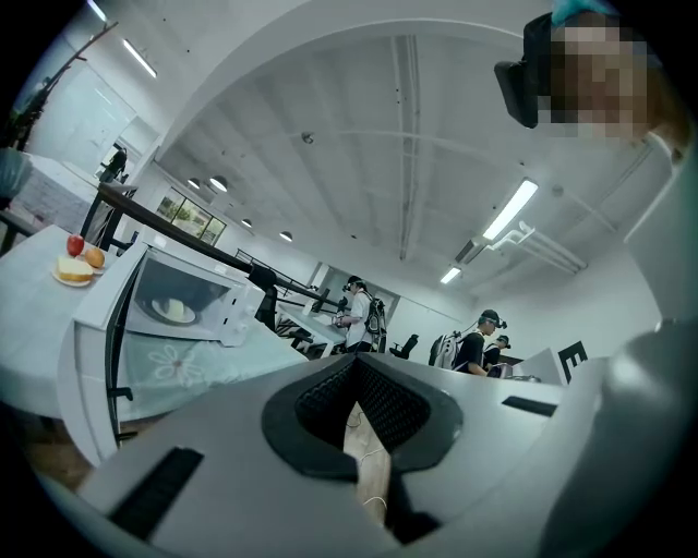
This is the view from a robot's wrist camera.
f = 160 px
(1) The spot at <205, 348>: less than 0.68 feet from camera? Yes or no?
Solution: no
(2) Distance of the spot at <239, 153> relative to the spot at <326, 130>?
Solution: 8.8 feet
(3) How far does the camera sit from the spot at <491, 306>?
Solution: 12.7 feet
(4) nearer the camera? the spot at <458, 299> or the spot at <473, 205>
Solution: the spot at <473, 205>
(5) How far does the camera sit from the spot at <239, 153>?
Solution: 10.4 feet
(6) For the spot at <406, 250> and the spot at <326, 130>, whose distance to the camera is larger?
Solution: the spot at <406, 250>
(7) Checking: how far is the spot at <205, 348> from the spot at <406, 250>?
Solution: 16.7 feet
